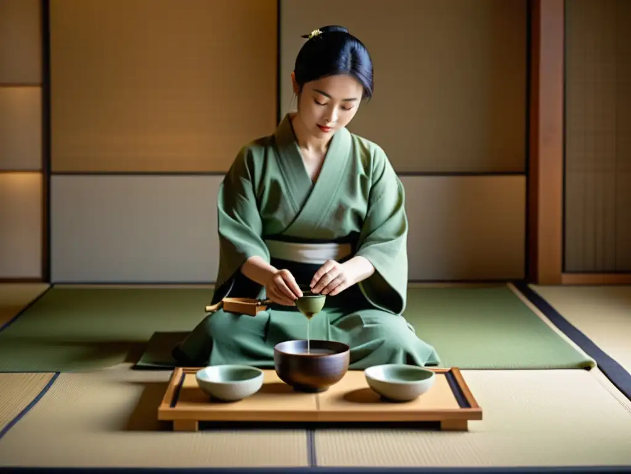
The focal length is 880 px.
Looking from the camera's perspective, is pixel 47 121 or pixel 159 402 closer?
pixel 159 402

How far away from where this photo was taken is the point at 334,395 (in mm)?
2592

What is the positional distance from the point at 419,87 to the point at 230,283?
2.38m

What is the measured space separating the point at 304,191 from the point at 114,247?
7.54 feet

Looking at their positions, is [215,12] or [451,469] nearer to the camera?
[451,469]

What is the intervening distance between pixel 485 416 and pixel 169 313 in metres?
2.09

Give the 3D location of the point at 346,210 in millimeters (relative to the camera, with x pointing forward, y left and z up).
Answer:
(3201, -114, 98)

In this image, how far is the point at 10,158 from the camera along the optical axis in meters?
5.12

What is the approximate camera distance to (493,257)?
5.25m

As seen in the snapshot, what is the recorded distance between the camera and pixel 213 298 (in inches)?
127

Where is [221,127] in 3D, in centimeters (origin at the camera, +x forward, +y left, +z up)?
(514, 55, 64)

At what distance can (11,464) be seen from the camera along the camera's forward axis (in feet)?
7.13

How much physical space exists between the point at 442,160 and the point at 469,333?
1.60 meters

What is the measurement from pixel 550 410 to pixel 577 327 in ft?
4.30

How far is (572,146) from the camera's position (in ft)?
16.6

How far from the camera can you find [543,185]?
504 centimetres

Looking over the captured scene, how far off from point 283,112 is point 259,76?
258mm

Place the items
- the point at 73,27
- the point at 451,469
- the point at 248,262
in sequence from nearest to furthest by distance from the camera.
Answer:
the point at 451,469, the point at 248,262, the point at 73,27

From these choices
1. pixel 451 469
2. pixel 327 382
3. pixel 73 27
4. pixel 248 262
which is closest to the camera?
pixel 451 469

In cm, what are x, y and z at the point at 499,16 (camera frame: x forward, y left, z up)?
(509, -107, 127)

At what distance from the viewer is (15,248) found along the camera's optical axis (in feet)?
17.0

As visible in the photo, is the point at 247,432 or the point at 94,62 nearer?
the point at 247,432

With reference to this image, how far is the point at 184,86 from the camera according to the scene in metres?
5.11
